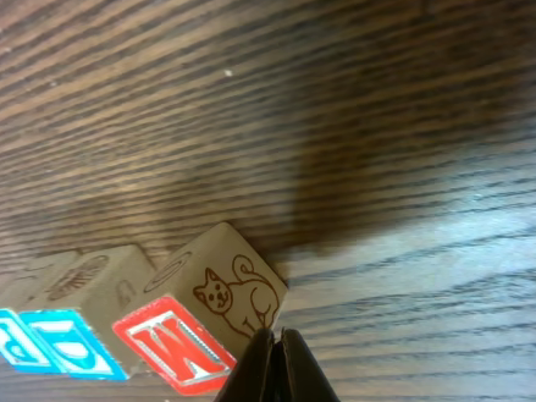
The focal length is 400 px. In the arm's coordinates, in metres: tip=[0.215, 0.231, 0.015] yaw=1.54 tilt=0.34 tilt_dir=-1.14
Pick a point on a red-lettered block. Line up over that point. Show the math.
Red-lettered block: pixel (160, 329)
Where the gripper would land: (301, 279)
Gap right in the image ≈ -0.028 m
Gap up in the image ≈ 0.002 m
Image right, in the arm's axes = (cos(yaw), sin(yaw)) = (cos(1.54), sin(1.54)) = (0.031, 1.000)
Image up, in the arm's axes = (-sin(yaw), cos(yaw)) = (-1.000, 0.031)
Move = gap right × image right + gap up × image up = -0.028 × (0.031, 1.000) + 0.002 × (-1.000, 0.031) = (-0.003, -0.028) m
Goal = tip + move = (0.215, 0.231) + (-0.003, -0.028) = (0.212, 0.203) m
Distance to move = √((-0.003)² + (-0.028)²) = 0.028 m
Lined up before moving (within 0.02 m)? 0.028 ≥ 0.02, so no
